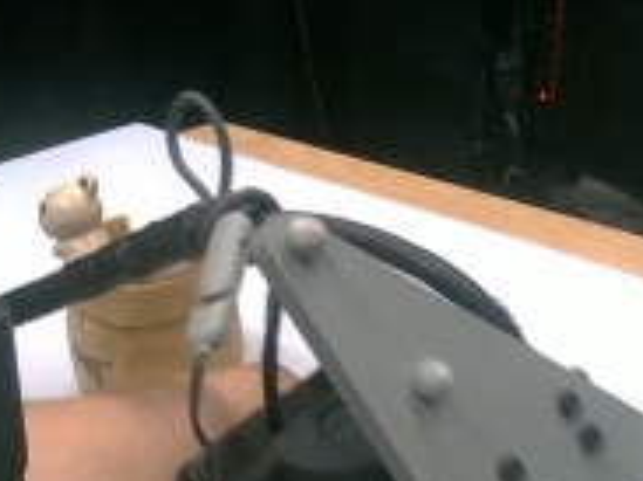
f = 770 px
How much farther from the camera is the spot at column 370, row 22 than the spot at column 314, row 296?
(A) 1.50 m
(B) 0.72 m
(A)
What's the distance to the spot at column 240, row 43 from the camera position?
(A) 0.40 m
(B) 1.63 m
(C) 1.02 m
(D) 0.64 m
(B)
Please report the distance between the lens and the spot at column 602, row 149.
(A) 1.39 m
(B) 2.12 m
(B)
Could you estimate how far the spot at column 184, row 26 is from the camera?
(A) 1.59 m
(B) 1.08 m
(A)
So how far away from us is the spot at column 476, row 359 in this picture?
(A) 0.06 m
(B) 0.26 m
(C) 0.53 m
(D) 0.12 m
(D)
What's the spatial distance between the spot at column 370, row 22 and the spot at column 602, row 149?
(A) 1.47 m
(B) 0.50 m
(C) 0.30 m
(D) 0.86 m
(D)
So how far away from us is the spot at column 430, row 352 in this picture?
(A) 0.07 m
(B) 0.12 m
(B)
